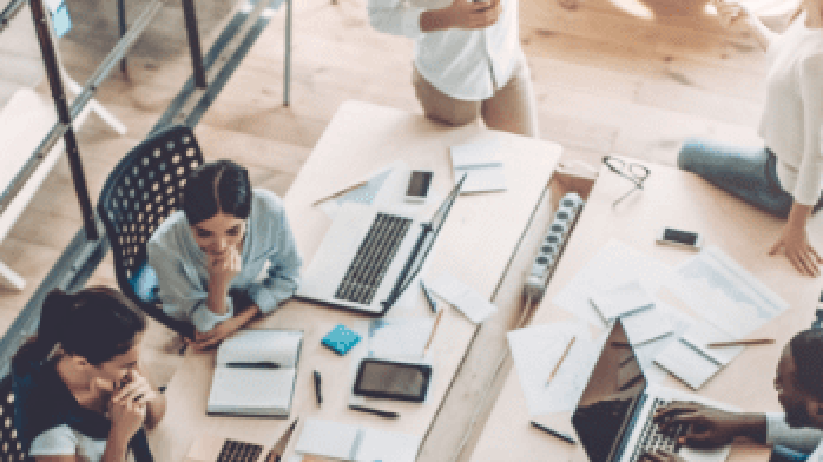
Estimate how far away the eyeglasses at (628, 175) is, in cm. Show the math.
Edges: (600, 161), (649, 177)
True size across the line of sight ≈ 15.0 cm
Size in the image = sqrt((649 - 600)^2 + (177 - 161)^2) = 52 px
Focal length ≈ 1370 px
Depth = focal length * true size / size in the image = 1370 * 15.0 / 52 = 395.2 cm
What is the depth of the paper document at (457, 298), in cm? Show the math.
Edges: (424, 275), (488, 318)
True size across the line of sight ≈ 20.7 cm
Size in the image = sqrt((488 - 424)^2 + (318 - 275)^2) = 77 px
Depth = focal length * true size / size in the image = 1370 * 20.7 / 77 = 368.3 cm
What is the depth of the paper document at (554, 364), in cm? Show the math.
Edges: (552, 322), (552, 415)
True size across the line of sight ≈ 23.7 cm
Size in the image = 415 - 322 = 93 px
Depth = focal length * true size / size in the image = 1370 * 23.7 / 93 = 349.1 cm
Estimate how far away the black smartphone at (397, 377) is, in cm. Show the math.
Edges: (355, 376), (429, 384)
True size across the line of sight ≈ 18.6 cm
Size in the image = sqrt((429 - 355)^2 + (384 - 376)^2) = 74 px
Depth = focal length * true size / size in the image = 1370 * 18.6 / 74 = 344.4 cm
